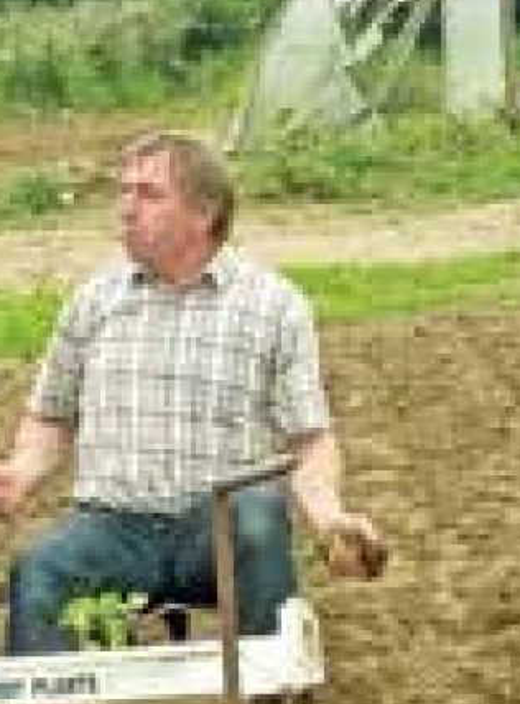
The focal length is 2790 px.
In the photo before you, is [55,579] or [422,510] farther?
[422,510]

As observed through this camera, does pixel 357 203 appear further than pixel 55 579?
Yes

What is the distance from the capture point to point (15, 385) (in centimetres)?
1092

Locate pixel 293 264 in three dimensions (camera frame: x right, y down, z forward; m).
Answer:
(0.18, -0.46, 14.64)

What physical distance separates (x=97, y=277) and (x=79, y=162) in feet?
49.1

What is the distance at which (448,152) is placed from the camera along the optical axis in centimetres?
1919

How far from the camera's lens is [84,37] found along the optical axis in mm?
25560

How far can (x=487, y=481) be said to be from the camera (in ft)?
28.6

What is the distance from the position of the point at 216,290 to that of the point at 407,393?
467 centimetres

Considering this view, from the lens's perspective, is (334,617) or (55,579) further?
(334,617)

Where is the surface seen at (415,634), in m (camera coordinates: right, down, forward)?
(0.40, 0.72, 7.07)

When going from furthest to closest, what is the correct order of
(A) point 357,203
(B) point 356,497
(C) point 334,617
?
(A) point 357,203 → (B) point 356,497 → (C) point 334,617

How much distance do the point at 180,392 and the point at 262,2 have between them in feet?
70.5

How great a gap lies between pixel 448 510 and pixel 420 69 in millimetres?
13691

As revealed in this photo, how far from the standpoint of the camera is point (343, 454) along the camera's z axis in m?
9.24

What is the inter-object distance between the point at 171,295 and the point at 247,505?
48 centimetres

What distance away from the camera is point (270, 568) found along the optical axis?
5.36 m

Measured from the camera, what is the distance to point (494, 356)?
10.8 metres

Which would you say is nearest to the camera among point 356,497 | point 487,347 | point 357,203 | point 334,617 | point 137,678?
point 137,678

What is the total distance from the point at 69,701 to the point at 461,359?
21.6 feet

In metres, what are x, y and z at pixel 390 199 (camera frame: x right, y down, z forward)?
(0.83, -0.96, 17.66)

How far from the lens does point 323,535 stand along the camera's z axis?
16.3 ft

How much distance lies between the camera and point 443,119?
20159 millimetres
